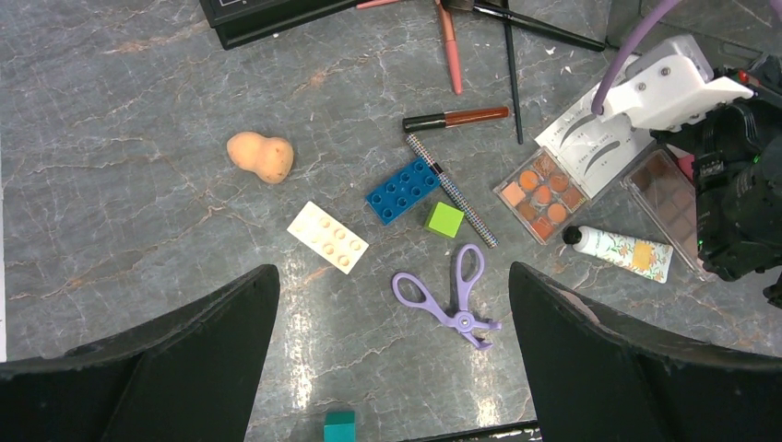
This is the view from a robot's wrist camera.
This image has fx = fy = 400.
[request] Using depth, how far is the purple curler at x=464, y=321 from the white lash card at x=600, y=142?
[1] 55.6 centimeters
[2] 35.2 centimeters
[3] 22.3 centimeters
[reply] 3
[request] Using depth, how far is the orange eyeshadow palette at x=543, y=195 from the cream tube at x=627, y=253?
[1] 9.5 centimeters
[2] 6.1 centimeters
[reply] 1
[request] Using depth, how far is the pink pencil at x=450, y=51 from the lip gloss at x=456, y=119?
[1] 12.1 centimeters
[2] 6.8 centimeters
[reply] 2
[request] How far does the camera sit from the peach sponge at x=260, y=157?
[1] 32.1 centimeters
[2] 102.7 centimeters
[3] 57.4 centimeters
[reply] 1
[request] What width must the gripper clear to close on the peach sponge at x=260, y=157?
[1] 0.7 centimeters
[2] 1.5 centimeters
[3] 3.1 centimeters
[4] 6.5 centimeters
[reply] 3
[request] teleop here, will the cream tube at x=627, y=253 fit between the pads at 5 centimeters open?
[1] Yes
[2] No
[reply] 1
